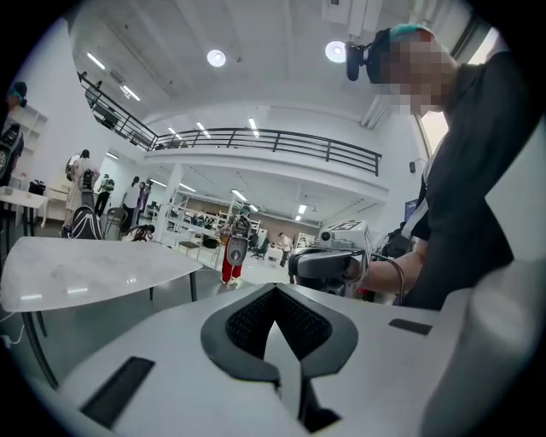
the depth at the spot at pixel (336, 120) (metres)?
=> ~2.97 m
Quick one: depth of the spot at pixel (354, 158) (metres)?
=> ~2.68 m
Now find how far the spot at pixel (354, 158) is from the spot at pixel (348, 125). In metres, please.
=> ~1.27 m
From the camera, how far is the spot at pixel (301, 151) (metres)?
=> ~2.88 m
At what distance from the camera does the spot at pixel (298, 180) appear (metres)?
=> ~2.71 m
